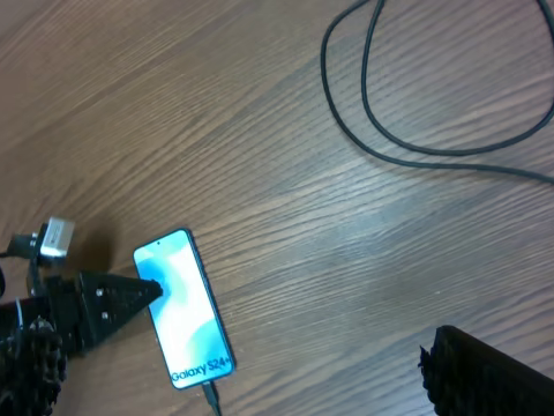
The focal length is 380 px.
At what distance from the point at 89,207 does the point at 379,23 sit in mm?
381

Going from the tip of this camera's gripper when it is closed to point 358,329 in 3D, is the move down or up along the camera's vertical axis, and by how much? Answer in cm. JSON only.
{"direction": "down", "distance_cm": 8.0}

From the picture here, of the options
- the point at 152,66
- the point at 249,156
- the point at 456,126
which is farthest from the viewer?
the point at 152,66

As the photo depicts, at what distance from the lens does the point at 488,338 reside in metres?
0.332

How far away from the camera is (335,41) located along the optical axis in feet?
1.259

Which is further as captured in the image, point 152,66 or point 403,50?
point 152,66

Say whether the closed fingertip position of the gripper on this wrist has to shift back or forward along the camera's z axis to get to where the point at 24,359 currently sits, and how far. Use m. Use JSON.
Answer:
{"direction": "back", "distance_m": 0.020}

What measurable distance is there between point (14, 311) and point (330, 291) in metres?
0.279

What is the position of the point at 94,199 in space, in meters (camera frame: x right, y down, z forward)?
(-0.222, -0.010, 0.440)

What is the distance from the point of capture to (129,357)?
16.19 inches

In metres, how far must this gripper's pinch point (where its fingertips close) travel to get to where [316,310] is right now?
0.284

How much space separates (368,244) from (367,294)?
0.046m

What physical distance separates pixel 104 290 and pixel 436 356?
0.316 m

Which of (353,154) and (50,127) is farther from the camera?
(50,127)

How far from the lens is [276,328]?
37.5 centimetres

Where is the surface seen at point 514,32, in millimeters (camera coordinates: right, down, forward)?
(211, -157, 346)

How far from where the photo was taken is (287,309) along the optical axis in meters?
0.374

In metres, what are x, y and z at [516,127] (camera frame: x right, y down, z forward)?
(0.209, -0.070, 0.339)

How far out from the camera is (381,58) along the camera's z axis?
371mm

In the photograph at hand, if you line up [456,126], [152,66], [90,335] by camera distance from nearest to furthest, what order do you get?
1. [90,335]
2. [456,126]
3. [152,66]

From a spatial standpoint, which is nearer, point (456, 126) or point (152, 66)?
point (456, 126)

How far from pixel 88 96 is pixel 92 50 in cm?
6.1

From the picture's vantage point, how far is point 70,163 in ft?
1.483

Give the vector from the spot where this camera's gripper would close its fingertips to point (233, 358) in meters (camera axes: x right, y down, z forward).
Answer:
(-0.038, 0.121, 0.288)

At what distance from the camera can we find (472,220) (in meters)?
0.342

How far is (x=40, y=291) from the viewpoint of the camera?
0.319 m

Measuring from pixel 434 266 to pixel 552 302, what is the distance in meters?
0.092
